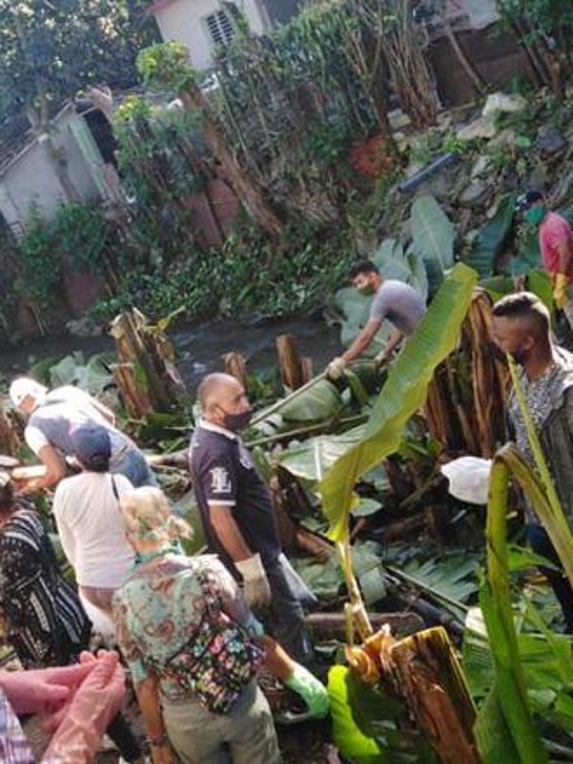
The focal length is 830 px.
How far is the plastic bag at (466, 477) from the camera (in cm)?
346.1
